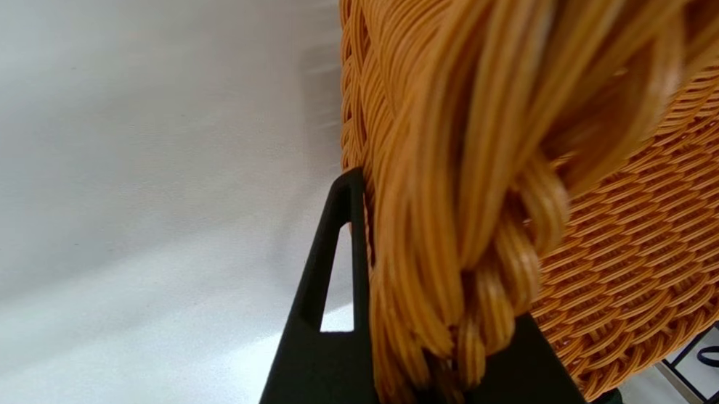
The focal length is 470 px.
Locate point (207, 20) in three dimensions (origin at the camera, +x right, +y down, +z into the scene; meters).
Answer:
(-0.042, -0.050, 0.128)

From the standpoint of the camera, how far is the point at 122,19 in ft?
0.389

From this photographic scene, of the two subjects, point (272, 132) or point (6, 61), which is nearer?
point (6, 61)

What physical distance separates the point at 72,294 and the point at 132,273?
0.068 feet

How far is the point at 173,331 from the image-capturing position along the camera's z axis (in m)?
0.201

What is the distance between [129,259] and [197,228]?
0.026 m

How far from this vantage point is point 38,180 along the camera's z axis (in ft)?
0.442

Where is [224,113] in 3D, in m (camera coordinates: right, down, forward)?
(-0.043, -0.028, 0.147)

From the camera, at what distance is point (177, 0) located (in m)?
0.121

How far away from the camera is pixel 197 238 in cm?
17.5

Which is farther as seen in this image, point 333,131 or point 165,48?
point 333,131

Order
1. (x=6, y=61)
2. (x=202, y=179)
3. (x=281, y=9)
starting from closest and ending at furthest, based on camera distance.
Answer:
(x=6, y=61) → (x=281, y=9) → (x=202, y=179)

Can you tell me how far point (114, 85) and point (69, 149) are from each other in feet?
0.078

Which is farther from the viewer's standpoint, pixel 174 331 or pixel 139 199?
pixel 174 331

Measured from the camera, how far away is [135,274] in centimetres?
17.2

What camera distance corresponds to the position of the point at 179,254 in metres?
0.176

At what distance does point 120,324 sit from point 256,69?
0.385ft

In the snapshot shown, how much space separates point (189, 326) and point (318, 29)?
0.137 meters

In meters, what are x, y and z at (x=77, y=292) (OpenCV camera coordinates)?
(-0.101, 0.033, 0.166)

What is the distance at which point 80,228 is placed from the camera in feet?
0.495

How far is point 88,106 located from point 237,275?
0.092 metres

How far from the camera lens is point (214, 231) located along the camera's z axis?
0.176 meters

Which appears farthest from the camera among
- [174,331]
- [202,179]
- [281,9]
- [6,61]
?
[174,331]
